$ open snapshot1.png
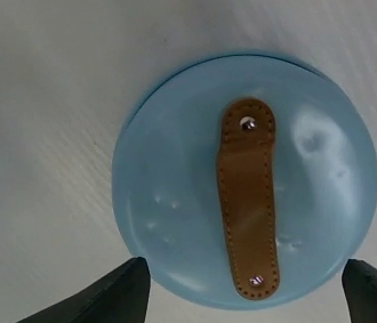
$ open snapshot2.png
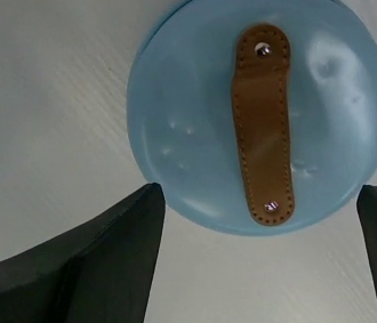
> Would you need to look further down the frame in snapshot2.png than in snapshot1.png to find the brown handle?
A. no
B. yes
A.
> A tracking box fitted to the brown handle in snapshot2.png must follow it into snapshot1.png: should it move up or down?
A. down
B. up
A.
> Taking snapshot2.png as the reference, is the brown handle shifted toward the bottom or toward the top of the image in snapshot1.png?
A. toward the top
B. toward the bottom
B.
